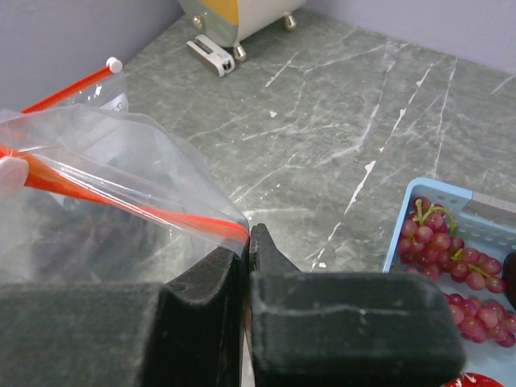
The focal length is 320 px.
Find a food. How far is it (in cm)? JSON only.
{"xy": [482, 322], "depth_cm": 31.1}
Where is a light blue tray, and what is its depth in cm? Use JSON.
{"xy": [484, 218], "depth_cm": 34.8}
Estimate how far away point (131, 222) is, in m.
0.435
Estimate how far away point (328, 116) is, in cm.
51.1
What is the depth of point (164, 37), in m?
0.648
